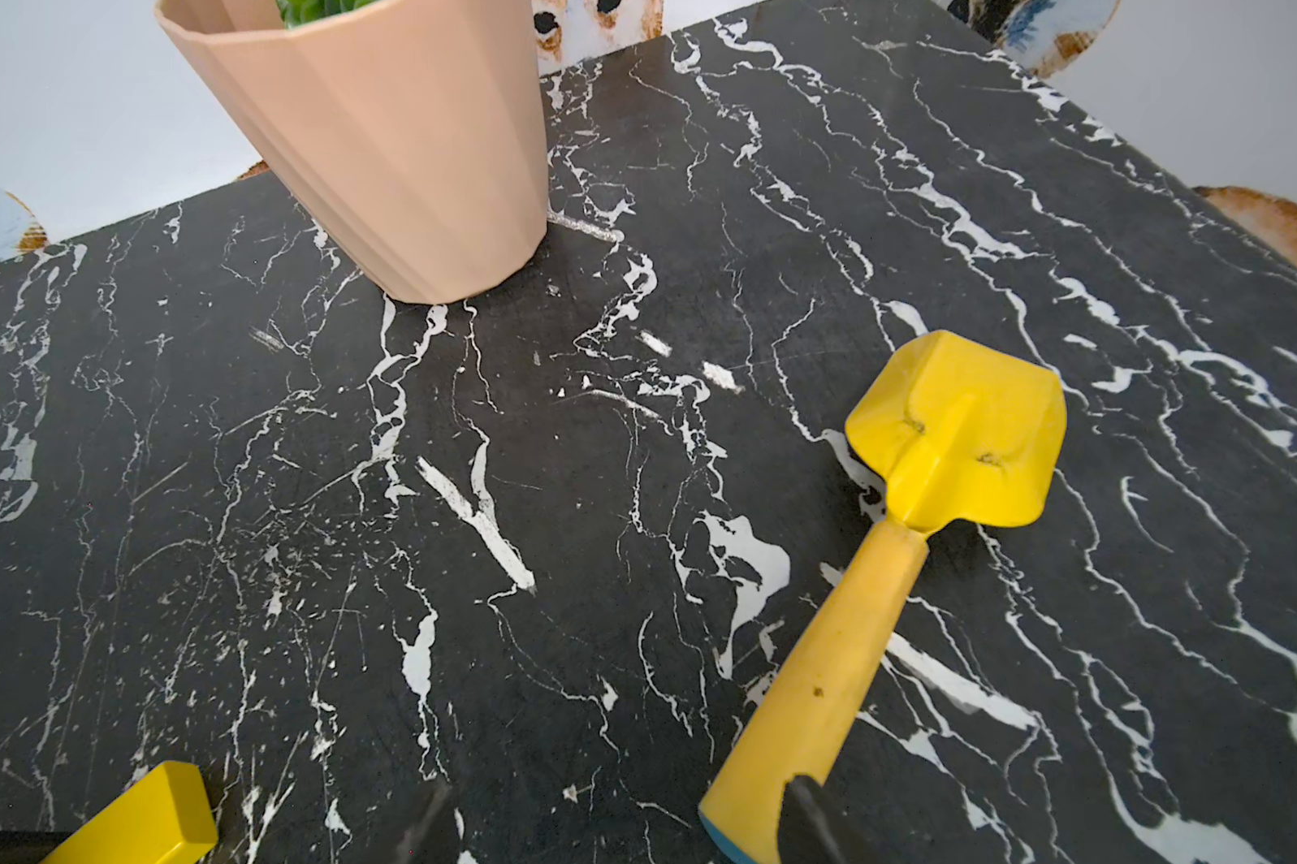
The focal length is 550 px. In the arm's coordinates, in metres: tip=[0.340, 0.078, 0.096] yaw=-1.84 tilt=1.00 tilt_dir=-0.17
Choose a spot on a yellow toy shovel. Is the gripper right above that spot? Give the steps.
Yellow toy shovel: pixel (857, 641)
Spot straight below the gripper: (663, 815)
Error right in the image ~ 0.059 m
Error up in the image ~ 0.041 m
Image right, in the arm's axes = (cos(yaw), sin(yaw)) = (cos(-1.84), sin(-1.84)) = (-0.266, -0.964)
Image up, in the arm's axes = (-sin(yaw), cos(yaw)) = (0.964, -0.266)
Move = error right * image right + error up * image up = 0.059 * (-0.266, -0.964) + 0.041 * (0.964, -0.266) = (0.024, -0.068) m
Goal = tip + move = (0.340, 0.078) + (0.024, -0.068) = (0.364, 0.010) m
Distance to move = sqrt(0.024**2 + (-0.068)**2) = 0.072 m
Lined up (within 0.02 m)? 0.072 >= 0.02, so no
